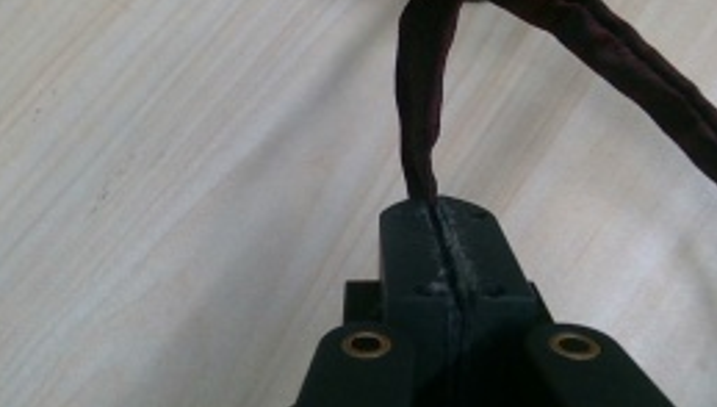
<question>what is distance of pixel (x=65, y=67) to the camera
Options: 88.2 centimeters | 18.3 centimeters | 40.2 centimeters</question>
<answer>18.3 centimeters</answer>
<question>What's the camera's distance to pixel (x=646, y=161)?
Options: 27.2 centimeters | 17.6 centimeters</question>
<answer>17.6 centimeters</answer>
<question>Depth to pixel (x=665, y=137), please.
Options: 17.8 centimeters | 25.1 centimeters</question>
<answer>17.8 centimeters</answer>
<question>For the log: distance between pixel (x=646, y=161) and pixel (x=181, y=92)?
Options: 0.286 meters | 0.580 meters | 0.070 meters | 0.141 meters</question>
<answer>0.141 meters</answer>
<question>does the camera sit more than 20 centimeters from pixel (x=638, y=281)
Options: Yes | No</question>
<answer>No</answer>
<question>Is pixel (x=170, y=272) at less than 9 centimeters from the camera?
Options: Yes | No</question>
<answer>No</answer>
